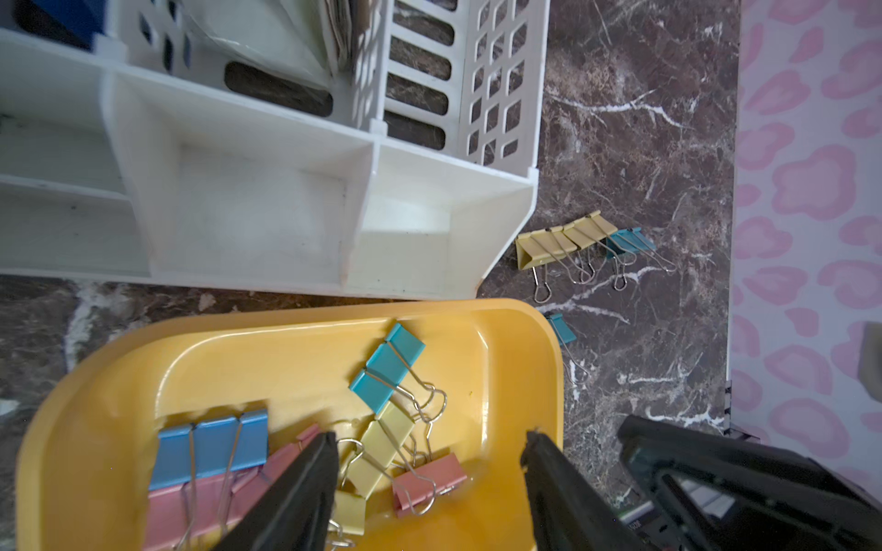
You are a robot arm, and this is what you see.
### If the gripper were directly over the blue clip near [172, 456] but should be over the pink clip near [445, 471], which way should it shift to correct the error, right or left?
Right

### Suppose I rotate this shot 90° counterclockwise to make it portrait. Will the pink clip near [445, 471] sit higher or lower in the frame than the blue clip near [172, 456]?
Higher

